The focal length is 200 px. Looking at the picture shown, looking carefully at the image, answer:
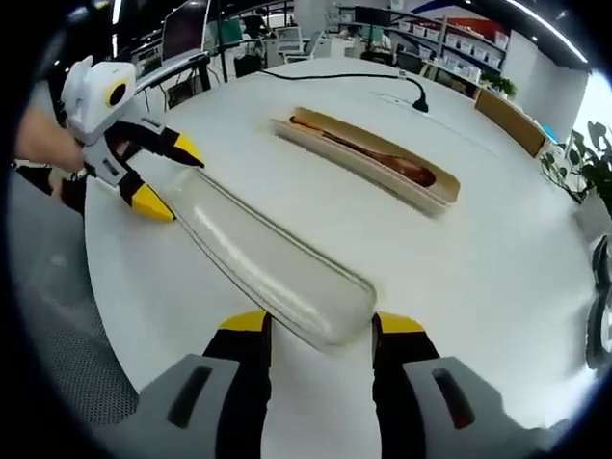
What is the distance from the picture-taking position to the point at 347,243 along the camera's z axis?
15.7 cm

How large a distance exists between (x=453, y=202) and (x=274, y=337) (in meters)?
0.181

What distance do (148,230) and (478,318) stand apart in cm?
32.2

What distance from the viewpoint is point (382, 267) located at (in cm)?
14.5

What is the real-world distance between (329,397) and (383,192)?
18.1 cm

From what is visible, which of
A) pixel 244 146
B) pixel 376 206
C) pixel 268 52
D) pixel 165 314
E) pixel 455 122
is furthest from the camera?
pixel 268 52

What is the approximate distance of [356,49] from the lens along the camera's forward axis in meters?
2.816

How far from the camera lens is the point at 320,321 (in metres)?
0.124

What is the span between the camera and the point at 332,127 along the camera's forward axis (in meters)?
0.233

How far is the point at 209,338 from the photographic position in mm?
117

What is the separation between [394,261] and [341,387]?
10.0 cm

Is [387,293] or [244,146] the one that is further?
[244,146]

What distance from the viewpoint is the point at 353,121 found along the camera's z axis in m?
0.272

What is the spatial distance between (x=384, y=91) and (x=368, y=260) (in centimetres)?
45.2

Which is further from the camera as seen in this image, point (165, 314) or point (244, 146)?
point (244, 146)

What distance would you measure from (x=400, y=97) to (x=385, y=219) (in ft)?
1.257

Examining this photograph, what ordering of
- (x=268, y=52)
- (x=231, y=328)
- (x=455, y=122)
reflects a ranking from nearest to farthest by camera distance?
(x=231, y=328)
(x=455, y=122)
(x=268, y=52)

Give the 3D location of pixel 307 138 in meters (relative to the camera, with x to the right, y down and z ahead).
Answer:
(0.001, -0.104, 0.217)

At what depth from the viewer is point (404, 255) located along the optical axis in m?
0.149

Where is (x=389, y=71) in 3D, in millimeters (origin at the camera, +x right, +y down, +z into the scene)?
(321, -620, 574)

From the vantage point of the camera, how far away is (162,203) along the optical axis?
0.524ft

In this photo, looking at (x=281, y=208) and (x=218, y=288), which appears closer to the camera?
(x=218, y=288)

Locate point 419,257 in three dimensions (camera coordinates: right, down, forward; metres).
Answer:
(0.092, 0.024, 0.147)
